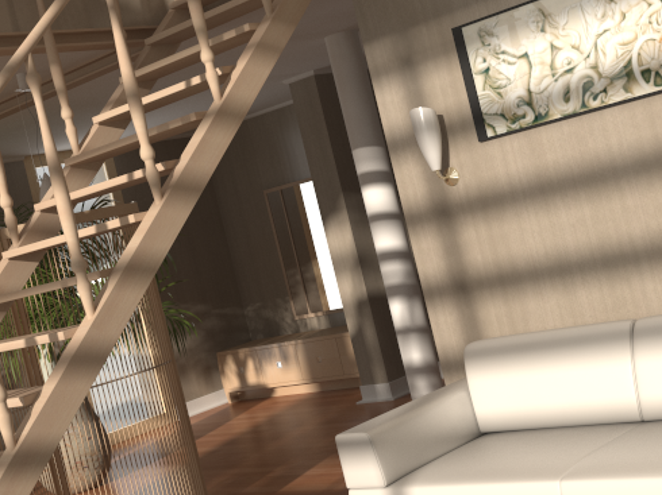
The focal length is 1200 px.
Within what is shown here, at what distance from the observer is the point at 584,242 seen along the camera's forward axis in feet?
15.8

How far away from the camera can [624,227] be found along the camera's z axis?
4.69 m

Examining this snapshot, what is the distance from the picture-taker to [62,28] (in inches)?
215

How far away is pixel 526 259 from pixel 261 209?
18.7ft

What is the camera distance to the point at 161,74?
5.50 m

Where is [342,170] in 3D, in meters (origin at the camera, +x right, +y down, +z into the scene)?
(0.08, -0.55, 8.54)

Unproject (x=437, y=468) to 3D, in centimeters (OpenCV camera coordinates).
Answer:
(37, 78, 424)

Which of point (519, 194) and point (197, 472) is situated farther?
point (197, 472)

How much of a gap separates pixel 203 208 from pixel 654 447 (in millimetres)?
7286

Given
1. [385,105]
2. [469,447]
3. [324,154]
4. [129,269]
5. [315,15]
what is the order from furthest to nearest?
[324,154]
[315,15]
[385,105]
[469,447]
[129,269]

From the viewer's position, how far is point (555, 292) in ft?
16.2

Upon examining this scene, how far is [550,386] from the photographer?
445 centimetres

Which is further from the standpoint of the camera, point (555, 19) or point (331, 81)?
point (331, 81)

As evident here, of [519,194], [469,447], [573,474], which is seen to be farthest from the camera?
[519,194]

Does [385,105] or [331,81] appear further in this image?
[331,81]

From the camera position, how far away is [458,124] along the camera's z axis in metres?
5.09

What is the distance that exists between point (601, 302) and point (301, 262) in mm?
5641

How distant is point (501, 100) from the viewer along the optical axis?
4923mm

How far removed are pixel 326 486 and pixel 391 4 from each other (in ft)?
8.28

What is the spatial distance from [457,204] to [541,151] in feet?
1.55

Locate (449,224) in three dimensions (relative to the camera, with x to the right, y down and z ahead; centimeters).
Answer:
(51, -10, 521)

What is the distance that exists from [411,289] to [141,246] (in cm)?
310

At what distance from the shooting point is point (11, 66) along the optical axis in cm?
393
